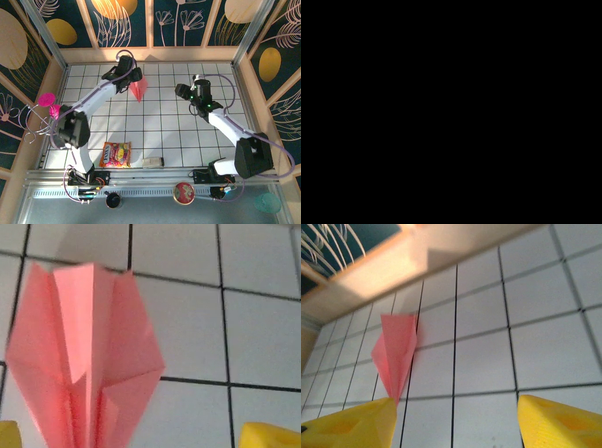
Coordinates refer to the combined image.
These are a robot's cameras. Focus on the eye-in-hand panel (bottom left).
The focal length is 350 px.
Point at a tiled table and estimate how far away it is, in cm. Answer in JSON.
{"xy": [267, 345], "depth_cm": 35.0}
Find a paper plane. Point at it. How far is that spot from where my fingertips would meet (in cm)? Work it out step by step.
Where the fingertips would meet: at (129, 438), depth ≈ 9.4 cm
Paper plane: at (85, 372), depth ≈ 26.2 cm
Forward = object depth - fingertip depth = 26.2 - 9.4 = 16.8 cm
Right of the fingertips ≈ -3.0 cm
Down from the fingertips ≈ 1.1 cm
Distance = √(forward² + right² + down²) = √(16.8² + (-3.0)² + 1.1²) = 17.1 cm
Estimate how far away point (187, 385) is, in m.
0.314
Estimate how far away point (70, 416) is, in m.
0.266
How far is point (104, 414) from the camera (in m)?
0.266
